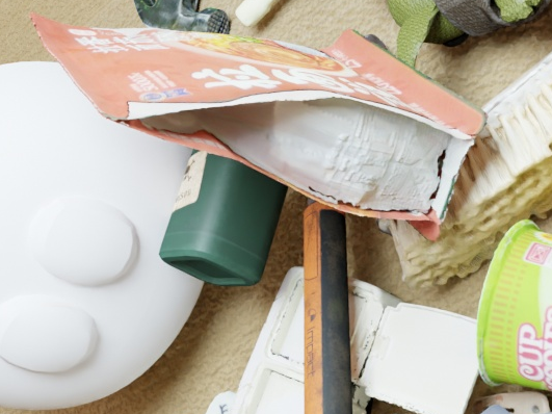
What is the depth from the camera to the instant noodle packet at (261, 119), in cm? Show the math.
Edge pixels: (33, 15), (455, 183)
Real size across the view ≈ 25.8 cm
Size in pixels = √((455 - 33)² + (183 - 15)²) = 454 px
Focal length ≈ 950 px
Depth = focal length · real size / size in pixels = 950 · 25.8 / 454 = 54.0 cm
